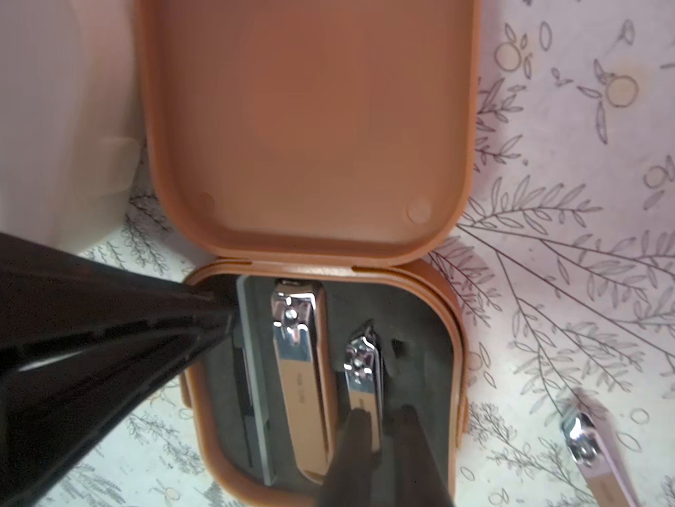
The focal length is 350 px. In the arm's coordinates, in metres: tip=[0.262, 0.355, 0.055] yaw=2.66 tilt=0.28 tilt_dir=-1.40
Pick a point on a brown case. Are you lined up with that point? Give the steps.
Brown case: pixel (309, 47)
Going straight down, the gripper lands at: (397, 362)
Offset right in the image ≈ -0.030 m
Offset up in the image ≈ 0.099 m
Image right, in the arm's axes = (cos(yaw), sin(yaw)) = (cos(2.66), sin(2.66)) = (-0.886, 0.463)
Image up, in the arm's axes = (-sin(yaw), cos(yaw)) = (-0.463, -0.886)
Move = offset right × image right + offset up × image up = -0.030 × (-0.886, 0.463) + 0.099 × (-0.463, -0.886) = (-0.019, -0.102) m
Target = tip + move = (0.262, 0.355) + (-0.019, -0.102) = (0.243, 0.253) m
Distance to move = √((-0.019)² + (-0.102)²) = 0.104 m
Lined up (within 0.02 m)? 0.104 ≥ 0.02, so no
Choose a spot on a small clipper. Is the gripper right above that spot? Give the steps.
Small clipper: pixel (363, 359)
Going straight down, the gripper lands at: (397, 362)
Offset right in the image ≈ -0.012 m
Offset up in the image ≈ 0.002 m
Image right, in the arm's axes = (cos(yaw), sin(yaw)) = (cos(2.66), sin(2.66)) = (-0.886, 0.463)
Image up, in the arm's axes = (-sin(yaw), cos(yaw)) = (-0.463, -0.886)
Move = offset right × image right + offset up × image up = -0.012 × (-0.886, 0.463) + 0.002 × (-0.463, -0.886) = (0.010, -0.007) m
Target = tip + move = (0.262, 0.355) + (0.010, -0.007) = (0.272, 0.348) m
Distance to move = √(0.010² + (-0.007)²) = 0.012 m
Lined up (within 0.02 m)? 0.012 < 0.02, so yes
